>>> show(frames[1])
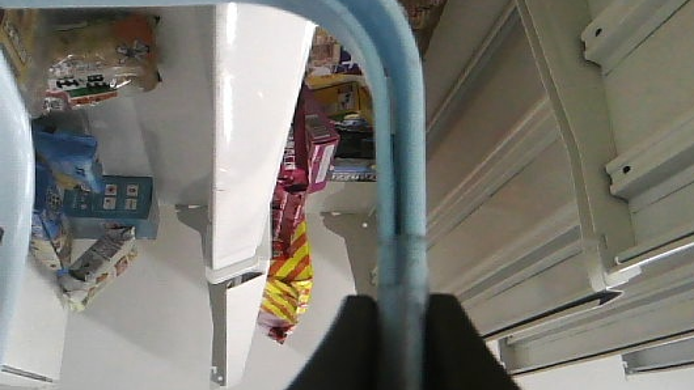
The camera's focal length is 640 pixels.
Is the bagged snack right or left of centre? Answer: left
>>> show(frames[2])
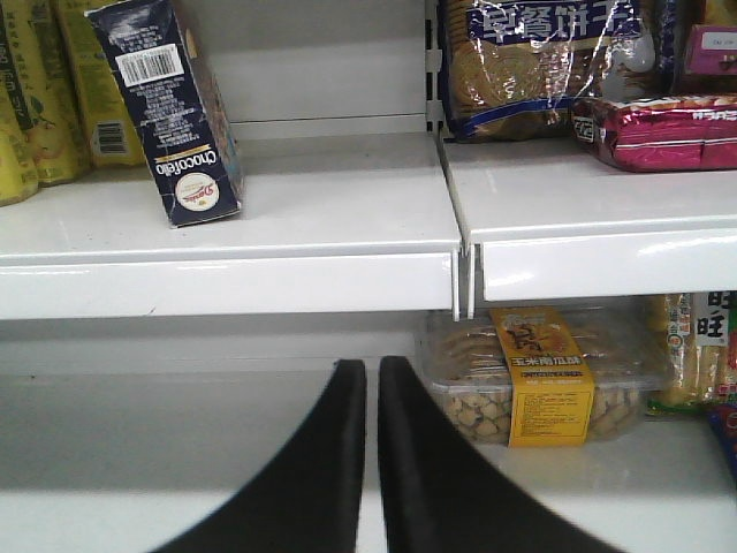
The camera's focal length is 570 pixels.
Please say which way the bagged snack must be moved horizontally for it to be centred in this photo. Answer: left
